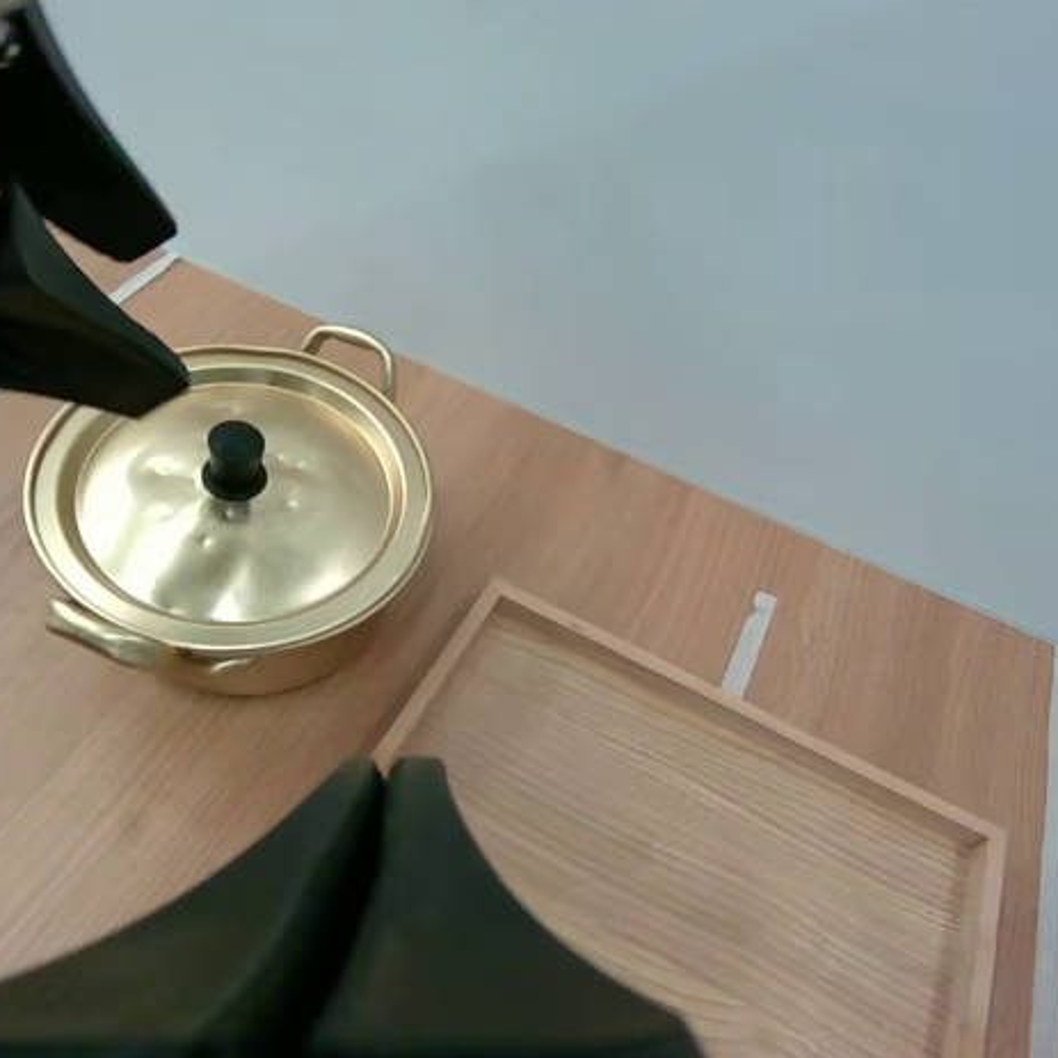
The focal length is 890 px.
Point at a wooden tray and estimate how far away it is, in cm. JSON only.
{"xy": [755, 878], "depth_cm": 37.6}
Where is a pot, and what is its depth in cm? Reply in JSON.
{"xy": [227, 535], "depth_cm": 36.7}
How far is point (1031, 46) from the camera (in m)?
0.318
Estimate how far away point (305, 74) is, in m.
0.464
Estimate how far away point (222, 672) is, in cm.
35.8
